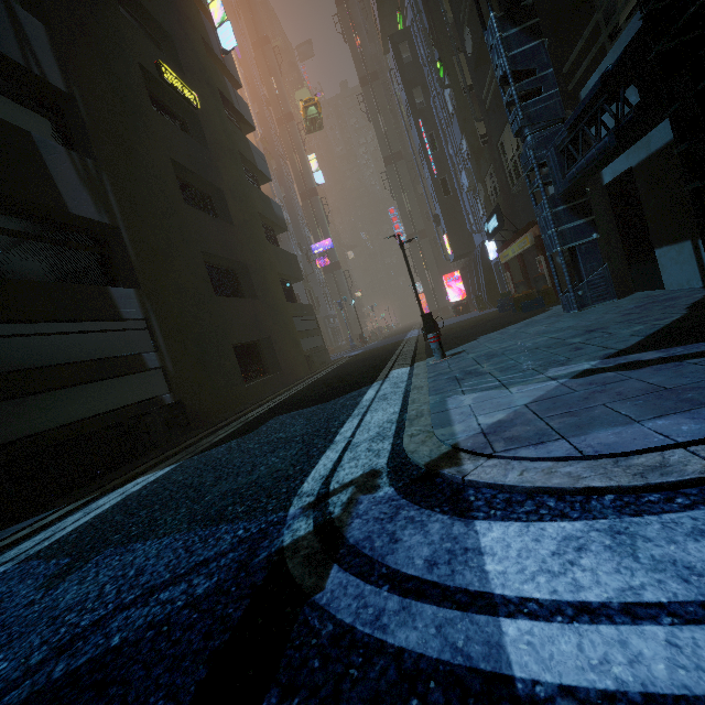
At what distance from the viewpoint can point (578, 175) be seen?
6383 millimetres

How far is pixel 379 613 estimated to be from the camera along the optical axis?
1363mm

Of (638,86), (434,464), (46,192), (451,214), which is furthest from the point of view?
(451,214)

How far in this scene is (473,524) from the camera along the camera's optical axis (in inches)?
67.9

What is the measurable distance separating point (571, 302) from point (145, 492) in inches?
340

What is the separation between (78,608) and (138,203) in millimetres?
9449

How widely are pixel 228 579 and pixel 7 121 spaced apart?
881cm

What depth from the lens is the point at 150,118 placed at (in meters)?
10.5

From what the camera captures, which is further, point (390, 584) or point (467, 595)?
point (390, 584)

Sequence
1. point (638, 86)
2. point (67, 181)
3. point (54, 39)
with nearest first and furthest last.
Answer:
point (638, 86), point (67, 181), point (54, 39)

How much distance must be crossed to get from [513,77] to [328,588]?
10.4 meters

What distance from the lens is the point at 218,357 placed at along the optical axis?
10297 mm

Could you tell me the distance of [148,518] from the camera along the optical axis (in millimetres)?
3314

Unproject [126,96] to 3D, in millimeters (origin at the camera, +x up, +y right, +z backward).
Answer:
(7073, -6251, -9734)

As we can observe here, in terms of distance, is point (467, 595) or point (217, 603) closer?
point (467, 595)

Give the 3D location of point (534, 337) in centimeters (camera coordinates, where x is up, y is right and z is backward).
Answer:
(26, 323, -624)

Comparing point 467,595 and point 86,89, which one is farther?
point 86,89

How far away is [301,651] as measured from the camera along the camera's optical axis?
1.30 m

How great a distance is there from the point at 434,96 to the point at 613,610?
82.5 feet

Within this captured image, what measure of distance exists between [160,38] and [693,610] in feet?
64.3

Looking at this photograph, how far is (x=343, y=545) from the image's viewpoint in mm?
1883

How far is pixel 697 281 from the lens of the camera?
6074 mm

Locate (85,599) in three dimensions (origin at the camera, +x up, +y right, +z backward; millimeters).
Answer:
(-1525, -1647, -2174)
